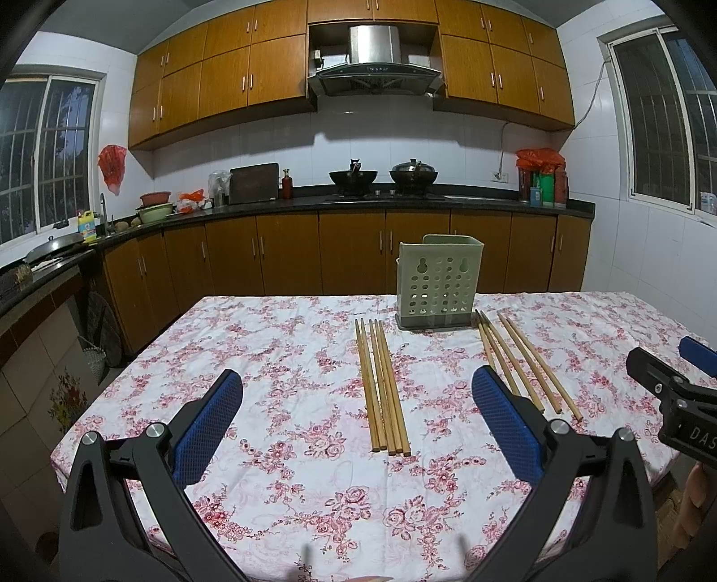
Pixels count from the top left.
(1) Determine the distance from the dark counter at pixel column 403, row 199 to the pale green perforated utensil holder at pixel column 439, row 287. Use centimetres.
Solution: 123.1cm
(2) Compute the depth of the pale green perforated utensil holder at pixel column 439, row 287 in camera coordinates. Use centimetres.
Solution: 42.9cm
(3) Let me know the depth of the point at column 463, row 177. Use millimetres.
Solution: 1962mm
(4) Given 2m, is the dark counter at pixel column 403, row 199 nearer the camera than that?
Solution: yep
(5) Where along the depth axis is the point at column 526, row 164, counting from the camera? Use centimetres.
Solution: 175.2cm
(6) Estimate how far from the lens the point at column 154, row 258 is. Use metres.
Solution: 1.516m
